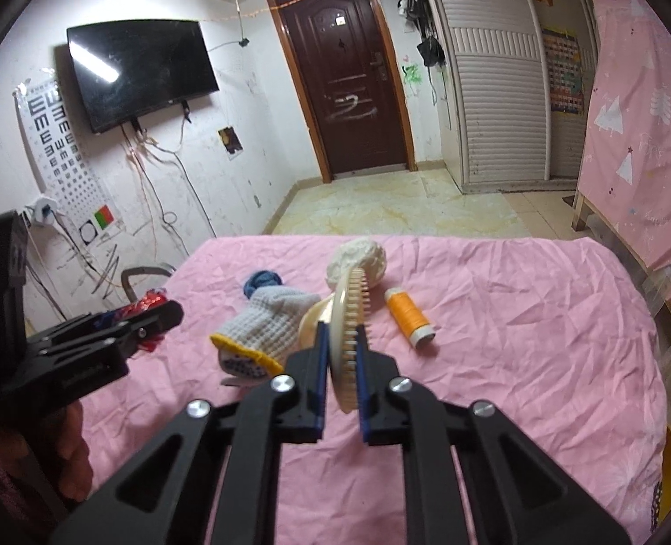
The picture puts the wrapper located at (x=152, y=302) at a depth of 0.5 ft.
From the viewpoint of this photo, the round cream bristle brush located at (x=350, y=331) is 0.4 ft away.
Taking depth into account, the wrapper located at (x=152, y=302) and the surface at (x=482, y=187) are 6.8 ft apart.
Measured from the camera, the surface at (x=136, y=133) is 2.7 ft away.
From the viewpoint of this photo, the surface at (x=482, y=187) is 5.6 ft away.
